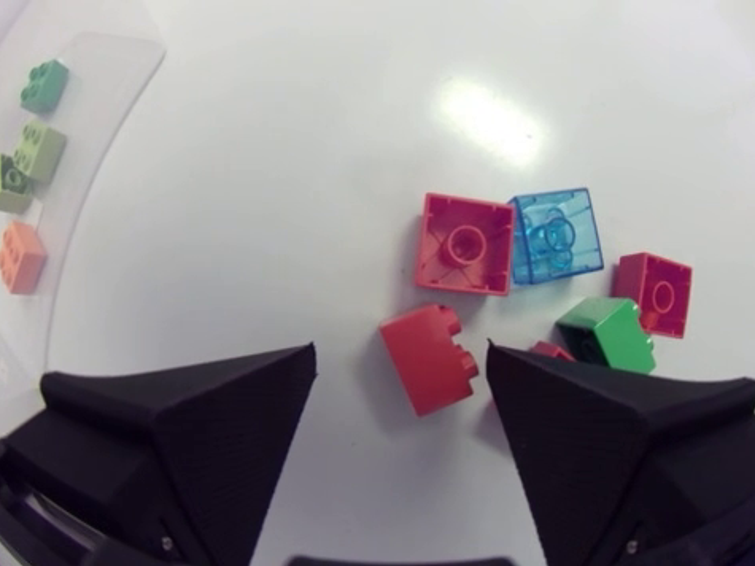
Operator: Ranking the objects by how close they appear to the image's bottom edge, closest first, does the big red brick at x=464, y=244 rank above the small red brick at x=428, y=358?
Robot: no
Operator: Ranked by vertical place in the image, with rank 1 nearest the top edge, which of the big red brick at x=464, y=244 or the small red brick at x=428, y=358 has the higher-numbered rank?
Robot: the small red brick
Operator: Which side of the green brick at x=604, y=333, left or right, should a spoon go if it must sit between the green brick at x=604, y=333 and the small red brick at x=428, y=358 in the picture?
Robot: left
